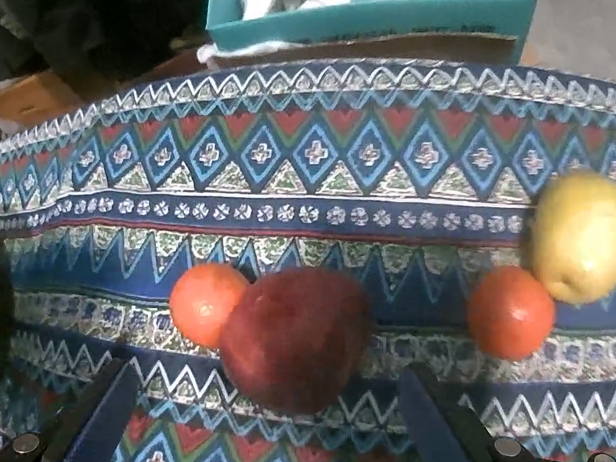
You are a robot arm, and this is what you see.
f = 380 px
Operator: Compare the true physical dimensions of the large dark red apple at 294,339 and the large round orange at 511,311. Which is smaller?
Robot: the large round orange
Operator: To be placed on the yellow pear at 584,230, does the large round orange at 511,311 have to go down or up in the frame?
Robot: up
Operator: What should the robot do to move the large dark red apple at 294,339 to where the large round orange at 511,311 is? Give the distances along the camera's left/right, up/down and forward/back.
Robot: right: 0.104m, up: 0.008m and forward: 0.004m
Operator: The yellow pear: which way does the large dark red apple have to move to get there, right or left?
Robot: right
